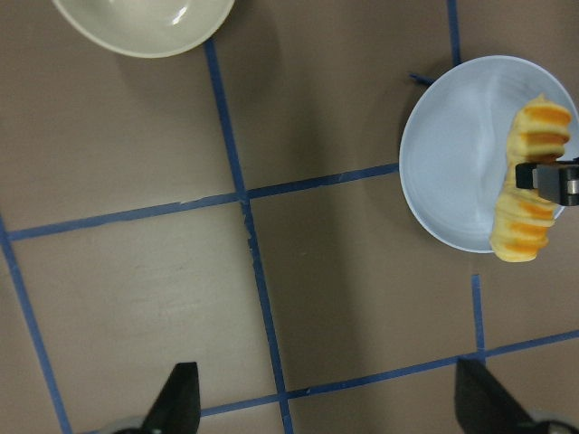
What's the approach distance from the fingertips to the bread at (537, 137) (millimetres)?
206 millimetres.

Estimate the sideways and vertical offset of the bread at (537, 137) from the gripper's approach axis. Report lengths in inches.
Right by 7.6 inches, up by 4.1 inches.

